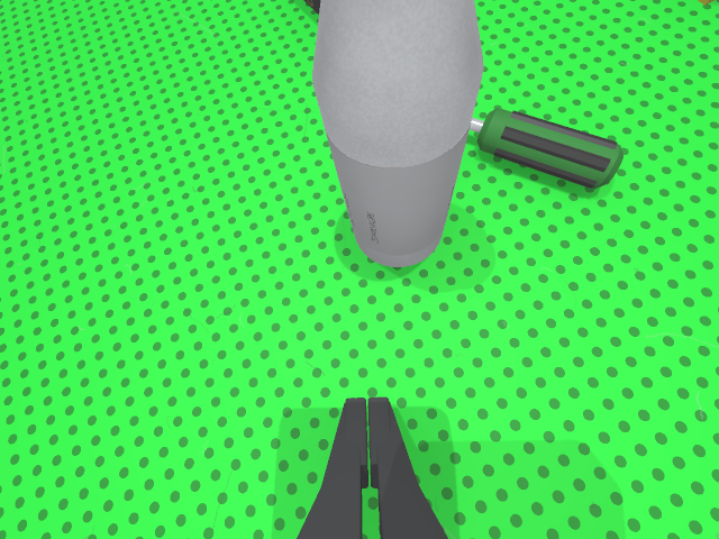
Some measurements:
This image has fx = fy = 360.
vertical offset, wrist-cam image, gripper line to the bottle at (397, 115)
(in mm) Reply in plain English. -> You need 104 mm up.
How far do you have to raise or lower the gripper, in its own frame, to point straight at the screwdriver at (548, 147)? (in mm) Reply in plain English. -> 89 mm up in the wrist view.
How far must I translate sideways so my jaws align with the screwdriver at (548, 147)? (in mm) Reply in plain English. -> From here, 80 mm right.
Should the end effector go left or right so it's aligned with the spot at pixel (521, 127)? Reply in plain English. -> I'd say right.
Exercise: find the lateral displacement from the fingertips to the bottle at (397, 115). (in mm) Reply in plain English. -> It comes to 5 mm right.
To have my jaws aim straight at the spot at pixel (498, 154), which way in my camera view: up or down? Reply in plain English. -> Needs to go up.
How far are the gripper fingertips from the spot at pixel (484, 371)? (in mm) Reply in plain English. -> approx 51 mm
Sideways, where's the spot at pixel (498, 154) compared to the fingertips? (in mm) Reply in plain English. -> For the spot at pixel (498, 154): 63 mm right.
